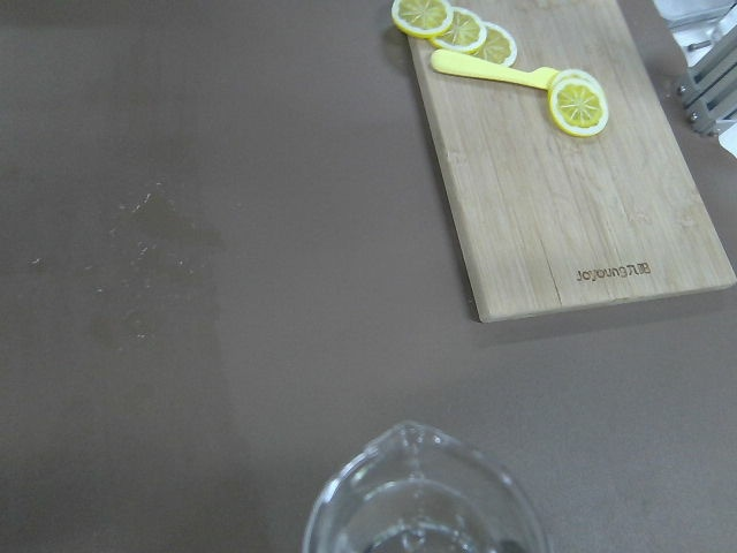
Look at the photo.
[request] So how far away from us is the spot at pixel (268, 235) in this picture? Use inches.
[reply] It's about 16.4 in away.
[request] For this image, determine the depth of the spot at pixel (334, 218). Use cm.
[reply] 43.1 cm.
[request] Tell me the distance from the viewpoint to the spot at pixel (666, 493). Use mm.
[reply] 398 mm.
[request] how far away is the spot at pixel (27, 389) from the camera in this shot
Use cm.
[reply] About 34.5 cm from the camera.
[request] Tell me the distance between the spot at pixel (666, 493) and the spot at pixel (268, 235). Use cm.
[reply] 35.9 cm or so.
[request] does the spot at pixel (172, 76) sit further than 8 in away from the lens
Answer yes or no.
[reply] Yes
